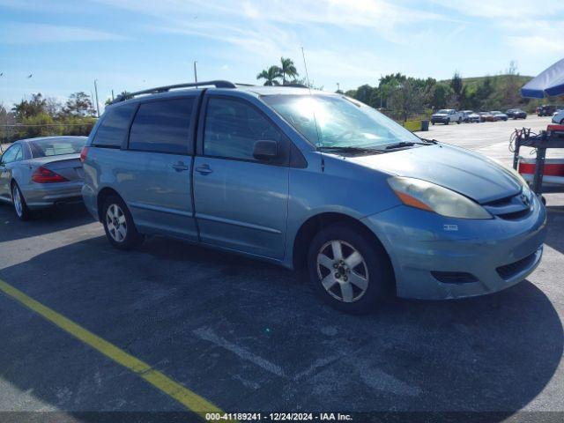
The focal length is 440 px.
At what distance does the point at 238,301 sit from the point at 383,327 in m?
1.29

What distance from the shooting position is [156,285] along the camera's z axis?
174 inches

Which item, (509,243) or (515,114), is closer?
(509,243)

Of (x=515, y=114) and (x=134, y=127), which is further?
(x=515, y=114)

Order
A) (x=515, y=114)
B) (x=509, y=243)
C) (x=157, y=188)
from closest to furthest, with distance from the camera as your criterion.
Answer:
(x=509, y=243)
(x=157, y=188)
(x=515, y=114)

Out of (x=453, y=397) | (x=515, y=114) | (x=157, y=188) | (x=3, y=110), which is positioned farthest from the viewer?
(x=515, y=114)

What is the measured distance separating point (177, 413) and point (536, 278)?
333 centimetres

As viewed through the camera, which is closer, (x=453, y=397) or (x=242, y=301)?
(x=453, y=397)

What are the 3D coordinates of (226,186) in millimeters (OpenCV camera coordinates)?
(-517, -232, 4113)

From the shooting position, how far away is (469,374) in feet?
8.82

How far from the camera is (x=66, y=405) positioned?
103 inches

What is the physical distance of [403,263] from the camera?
3.14 m

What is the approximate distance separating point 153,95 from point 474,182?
3636 millimetres

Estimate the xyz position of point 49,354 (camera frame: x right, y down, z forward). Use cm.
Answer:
(-167, 103, 321)

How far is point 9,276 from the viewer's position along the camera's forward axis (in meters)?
5.00

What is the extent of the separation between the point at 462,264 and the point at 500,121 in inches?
2505

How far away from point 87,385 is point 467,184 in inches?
116

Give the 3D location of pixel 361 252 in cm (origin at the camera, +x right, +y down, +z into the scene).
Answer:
(59, 30, 331)

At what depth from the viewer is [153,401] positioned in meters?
2.61

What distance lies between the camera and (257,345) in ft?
10.4

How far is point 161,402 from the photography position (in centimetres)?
259

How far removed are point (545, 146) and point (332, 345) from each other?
16.6 ft

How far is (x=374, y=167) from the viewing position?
10.9 feet
